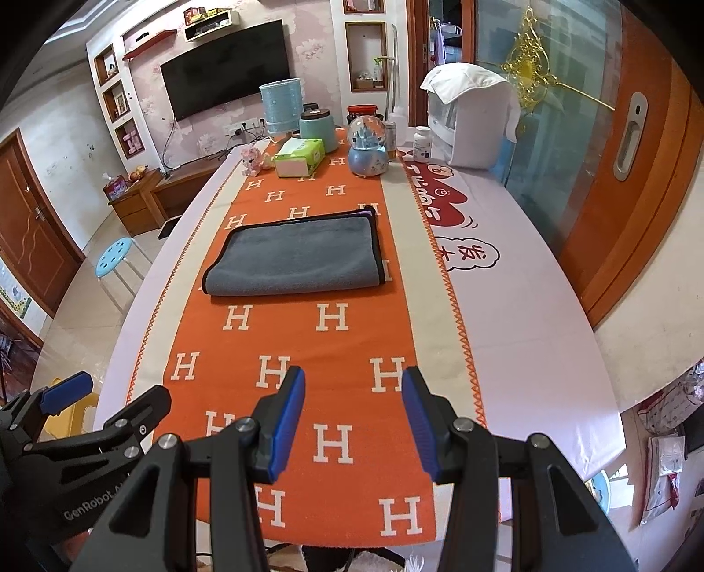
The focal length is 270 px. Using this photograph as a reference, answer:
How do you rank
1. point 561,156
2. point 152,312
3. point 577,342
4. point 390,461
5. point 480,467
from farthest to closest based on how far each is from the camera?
point 561,156 → point 152,312 → point 577,342 → point 390,461 → point 480,467

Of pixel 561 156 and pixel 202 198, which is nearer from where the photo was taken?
pixel 561 156

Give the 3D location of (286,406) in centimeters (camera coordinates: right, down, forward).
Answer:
(-2.5, 3.9, 9.5)

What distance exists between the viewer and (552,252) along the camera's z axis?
482 millimetres

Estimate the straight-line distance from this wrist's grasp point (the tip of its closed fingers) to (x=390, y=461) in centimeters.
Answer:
19.5

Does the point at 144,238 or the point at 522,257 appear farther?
the point at 144,238

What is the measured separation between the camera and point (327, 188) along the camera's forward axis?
1.980 feet

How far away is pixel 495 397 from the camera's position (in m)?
0.290

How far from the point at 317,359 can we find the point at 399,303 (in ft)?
0.460

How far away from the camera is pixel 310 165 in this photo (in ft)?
2.100

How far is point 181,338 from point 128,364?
132 mm

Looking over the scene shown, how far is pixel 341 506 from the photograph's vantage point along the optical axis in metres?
0.230

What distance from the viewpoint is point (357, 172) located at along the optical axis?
0.617 meters

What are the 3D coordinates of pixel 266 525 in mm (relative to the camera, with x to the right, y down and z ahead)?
(-98, 251, 214)

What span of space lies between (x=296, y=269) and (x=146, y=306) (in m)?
0.330

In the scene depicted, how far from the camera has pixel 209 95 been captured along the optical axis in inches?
59.79

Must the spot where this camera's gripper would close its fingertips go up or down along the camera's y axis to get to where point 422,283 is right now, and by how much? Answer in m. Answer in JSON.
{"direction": "up", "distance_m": 0.065}

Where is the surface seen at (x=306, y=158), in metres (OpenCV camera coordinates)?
(-0.117, -0.366, 0.609)

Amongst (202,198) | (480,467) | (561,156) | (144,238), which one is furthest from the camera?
(144,238)

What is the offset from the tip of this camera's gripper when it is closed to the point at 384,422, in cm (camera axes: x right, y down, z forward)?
(3.5, 10.2, 15.8)

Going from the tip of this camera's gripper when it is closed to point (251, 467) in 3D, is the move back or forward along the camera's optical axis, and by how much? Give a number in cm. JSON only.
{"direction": "back", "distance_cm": 6.2}

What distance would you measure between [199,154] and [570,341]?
286.6 cm

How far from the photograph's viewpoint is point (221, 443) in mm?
70

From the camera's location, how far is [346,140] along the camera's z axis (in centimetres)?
80.6

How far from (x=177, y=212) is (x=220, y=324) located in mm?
2390

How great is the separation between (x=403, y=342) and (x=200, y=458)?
1.001 ft

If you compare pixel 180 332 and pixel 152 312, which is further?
pixel 152 312
